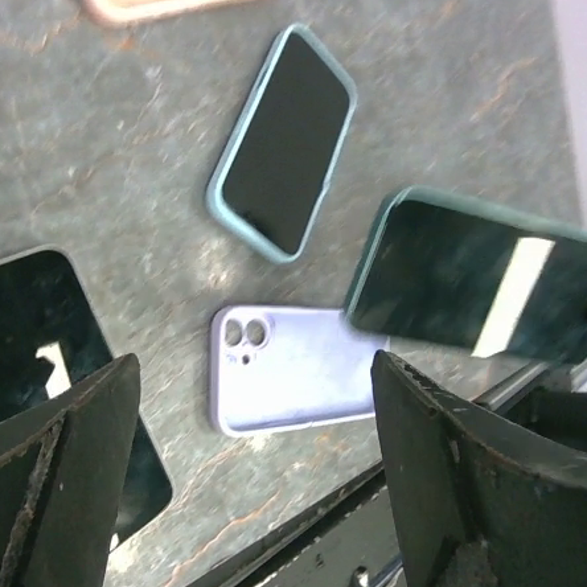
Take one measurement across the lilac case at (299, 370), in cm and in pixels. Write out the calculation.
Physical span ≈ 7.9 cm
Endpoints: (299, 308), (299, 429)
Apparent span = 429 - 308 = 121 px
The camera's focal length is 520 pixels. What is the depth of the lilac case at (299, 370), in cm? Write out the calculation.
Depth = focal length × physical span / apparent span = 520 × 7.9 / 121 = 34.0 cm
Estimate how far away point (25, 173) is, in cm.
24.2
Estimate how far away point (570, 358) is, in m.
0.266
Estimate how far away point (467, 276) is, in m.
0.231
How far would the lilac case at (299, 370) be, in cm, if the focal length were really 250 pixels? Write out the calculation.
Depth = focal length × physical span / apparent span = 250 × 7.9 / 121 = 16.3 cm
